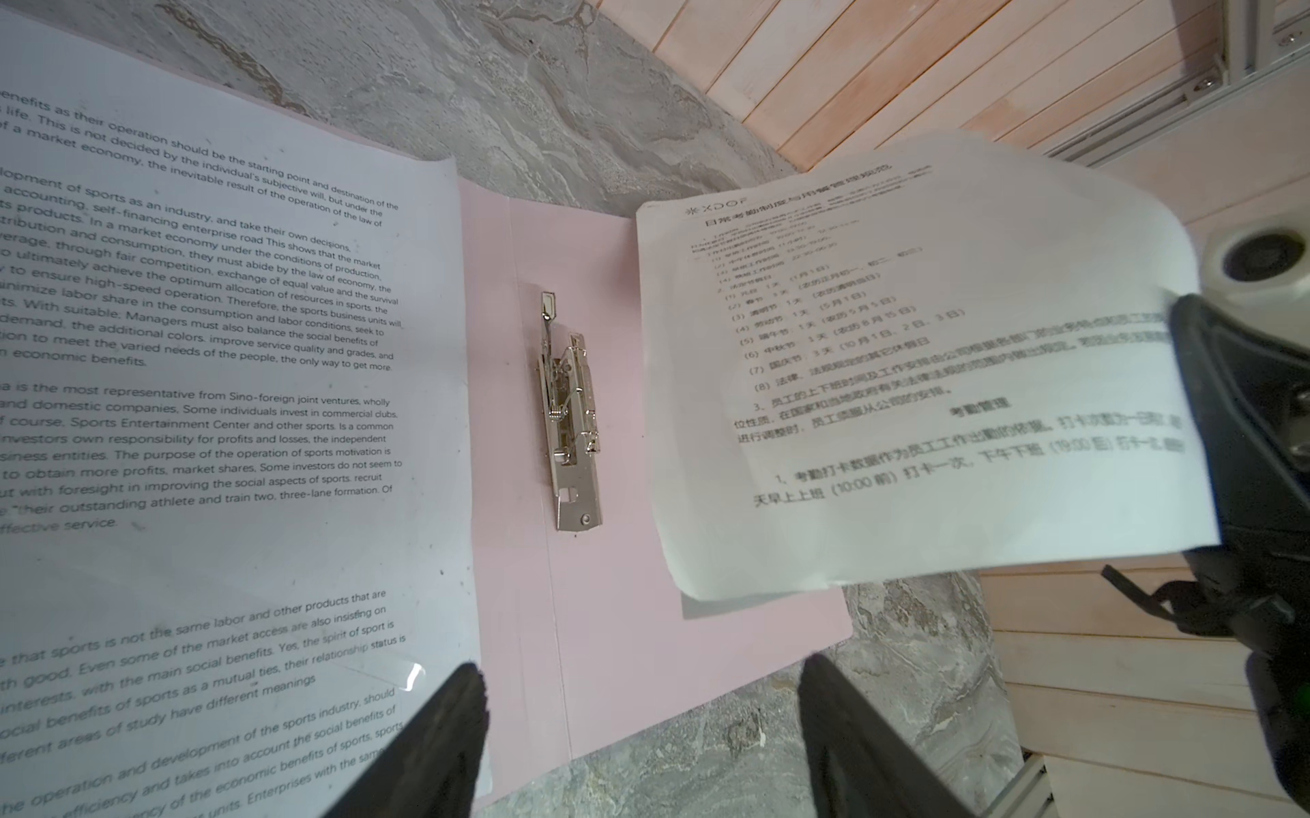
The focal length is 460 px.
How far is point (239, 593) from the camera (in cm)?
17.3
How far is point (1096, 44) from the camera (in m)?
0.524
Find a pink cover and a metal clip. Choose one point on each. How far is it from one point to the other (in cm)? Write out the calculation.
Pink cover: at (598, 662), depth: about 25.4 cm
Metal clip: at (566, 376), depth: about 27.3 cm
Gap in the image plane: about 15.1 cm
Depth gap = 27.3 - 25.4 = 1.9 cm
Distance = sqrt(gap in the image plane^2 + depth gap^2) = sqrt(15.1^2 + 1.9^2) = 15.2 cm
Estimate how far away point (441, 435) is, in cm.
23.2
